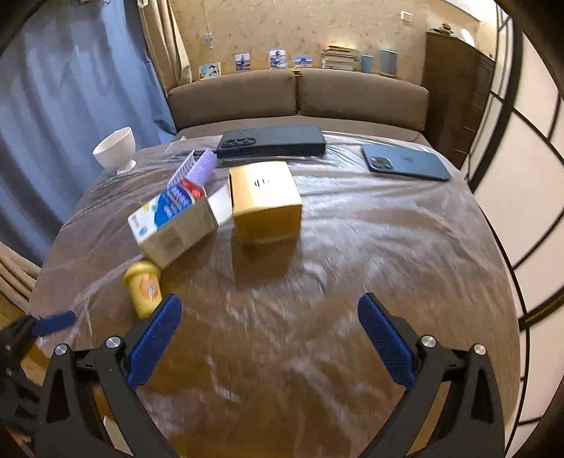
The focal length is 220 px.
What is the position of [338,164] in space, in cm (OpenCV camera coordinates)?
(8.7, -9.7, 27.2)

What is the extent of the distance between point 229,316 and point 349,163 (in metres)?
0.238

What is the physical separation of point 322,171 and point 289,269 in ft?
0.464

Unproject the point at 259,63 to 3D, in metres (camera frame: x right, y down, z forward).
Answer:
(-0.107, -1.305, 1.247)

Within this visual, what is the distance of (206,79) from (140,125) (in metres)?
0.588

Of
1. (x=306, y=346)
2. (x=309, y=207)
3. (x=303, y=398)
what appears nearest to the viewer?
(x=303, y=398)

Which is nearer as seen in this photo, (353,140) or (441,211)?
(441,211)

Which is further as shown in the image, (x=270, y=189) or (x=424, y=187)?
(x=424, y=187)

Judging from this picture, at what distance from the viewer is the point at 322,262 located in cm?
18.9

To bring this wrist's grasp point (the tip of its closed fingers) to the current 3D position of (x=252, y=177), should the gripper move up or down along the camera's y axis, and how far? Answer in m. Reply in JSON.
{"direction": "up", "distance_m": 0.089}

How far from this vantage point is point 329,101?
48.31 inches

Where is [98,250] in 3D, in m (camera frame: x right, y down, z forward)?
(-0.234, 0.018, 0.221)

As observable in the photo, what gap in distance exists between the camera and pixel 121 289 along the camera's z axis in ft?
0.614

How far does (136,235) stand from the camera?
6.68 inches

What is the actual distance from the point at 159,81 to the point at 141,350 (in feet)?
5.915

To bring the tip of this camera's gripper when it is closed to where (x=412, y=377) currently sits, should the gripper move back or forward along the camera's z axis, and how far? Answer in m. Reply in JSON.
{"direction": "back", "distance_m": 0.076}

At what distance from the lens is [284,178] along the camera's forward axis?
19.0 cm

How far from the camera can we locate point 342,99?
1.193 metres

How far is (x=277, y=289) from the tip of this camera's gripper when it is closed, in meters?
0.051

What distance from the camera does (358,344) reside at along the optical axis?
0.143m

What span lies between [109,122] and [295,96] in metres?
1.192

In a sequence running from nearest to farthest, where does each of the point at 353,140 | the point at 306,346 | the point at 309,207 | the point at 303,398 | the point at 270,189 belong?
1. the point at 303,398
2. the point at 306,346
3. the point at 270,189
4. the point at 309,207
5. the point at 353,140

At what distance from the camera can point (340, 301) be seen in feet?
0.554

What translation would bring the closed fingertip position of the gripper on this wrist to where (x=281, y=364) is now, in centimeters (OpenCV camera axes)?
(0.5, 5.8, 1.2)

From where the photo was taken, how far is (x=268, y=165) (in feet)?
0.654

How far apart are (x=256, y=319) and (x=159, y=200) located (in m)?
0.145

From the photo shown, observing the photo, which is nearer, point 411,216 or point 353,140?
point 411,216
